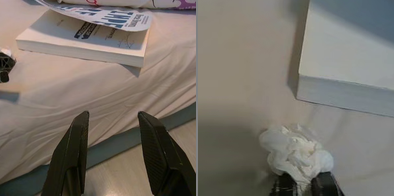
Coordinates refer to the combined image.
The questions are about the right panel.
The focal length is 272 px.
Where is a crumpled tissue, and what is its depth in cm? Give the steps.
Position in the image: (296, 152)
Edge pixels: (267, 129), (315, 177)
Size in pixels = √((315 - 267)² + (177 - 129)²) = 68 px
Real size ≈ 2.3 cm
Depth = focal length × real size / size in pixels = 272 × 2.3 / 68 = 9.2 cm
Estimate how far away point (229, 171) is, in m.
0.105
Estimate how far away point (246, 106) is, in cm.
11.8
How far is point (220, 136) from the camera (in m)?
0.110
